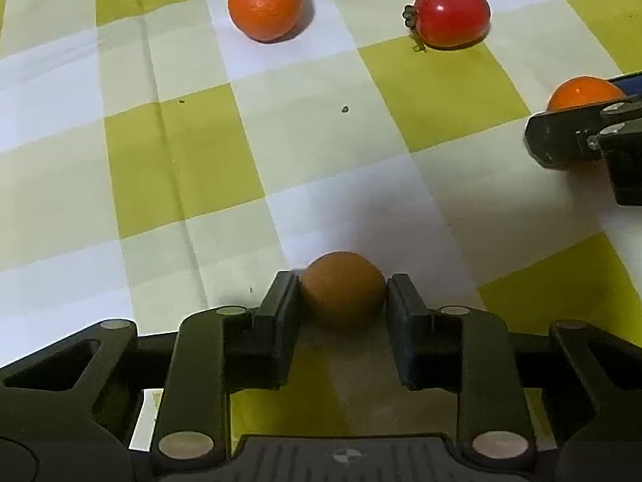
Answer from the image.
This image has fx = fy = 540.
Input: Width across the small round brown fruit seen at (341, 286), please.
A: 0.5 inches
B: 0.9 inches
Output: B: 0.9 inches
Input: Distance of the small round brown fruit seen at (341, 286) from the lens?
A: 12.1 inches
B: 5.8 inches
C: 8.3 inches
Output: B: 5.8 inches
